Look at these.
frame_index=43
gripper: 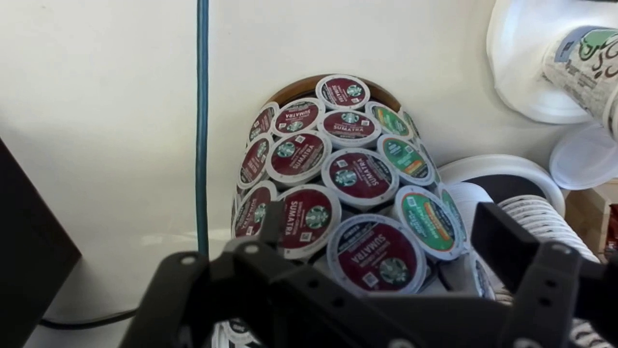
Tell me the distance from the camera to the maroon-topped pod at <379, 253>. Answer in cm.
18.5
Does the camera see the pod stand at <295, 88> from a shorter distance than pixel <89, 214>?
Yes
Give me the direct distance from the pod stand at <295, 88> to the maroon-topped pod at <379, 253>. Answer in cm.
22.6
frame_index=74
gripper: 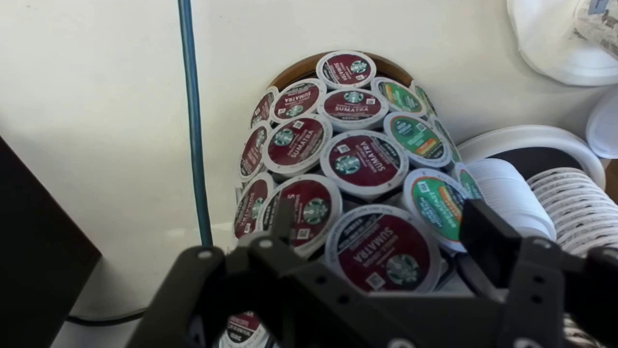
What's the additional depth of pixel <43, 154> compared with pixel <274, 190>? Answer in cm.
20.7
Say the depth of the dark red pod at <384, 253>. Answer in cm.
16.0
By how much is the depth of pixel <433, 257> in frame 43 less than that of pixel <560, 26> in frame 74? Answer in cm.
13.2
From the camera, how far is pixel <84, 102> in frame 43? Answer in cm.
38.2
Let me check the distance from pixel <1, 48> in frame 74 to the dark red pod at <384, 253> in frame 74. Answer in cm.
40.0
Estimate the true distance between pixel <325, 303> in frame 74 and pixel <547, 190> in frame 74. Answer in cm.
40.4
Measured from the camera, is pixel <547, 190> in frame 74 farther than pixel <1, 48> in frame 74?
Yes
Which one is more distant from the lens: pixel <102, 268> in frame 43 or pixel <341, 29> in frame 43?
pixel <102, 268> in frame 43
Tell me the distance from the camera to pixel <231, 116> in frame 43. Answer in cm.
39.5
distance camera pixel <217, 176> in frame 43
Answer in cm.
44.3
